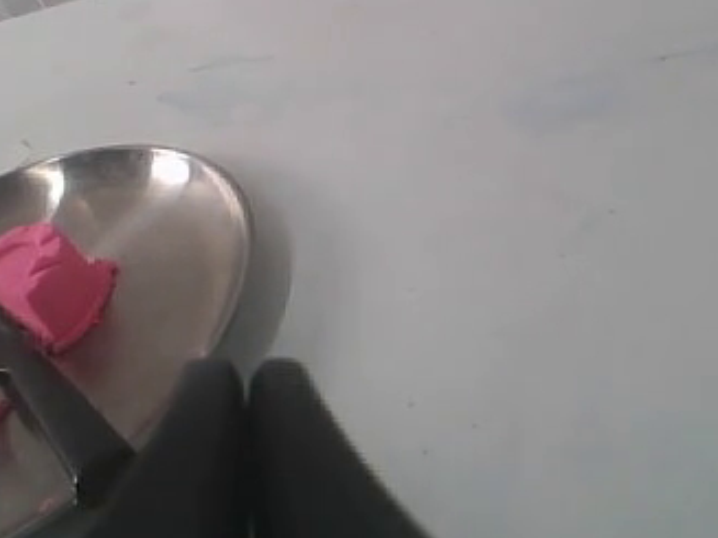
<question>Which is the far one, the spot at pixel 705,510 or the spot at pixel 589,288?</question>
<answer>The spot at pixel 589,288</answer>
<question>How do the spot at pixel 534,27 and the spot at pixel 683,203 compare, which is closer to the camera?</question>
<answer>The spot at pixel 683,203</answer>
<question>Tell me how far into the scene the spot at pixel 251,293 sits, measured from the camera. (Unit: cm) No need to be exact.</question>
<answer>44 cm</answer>
<question>At what distance from the camera does the spot at pixel 512,181 appear? (Unit: cm) No need to be exact.</question>
<answer>45 cm</answer>
<question>What is the distance between the camera and the spot at pixel 58,409? (Unit: cm) No need to be exact.</question>
<answer>39 cm</answer>
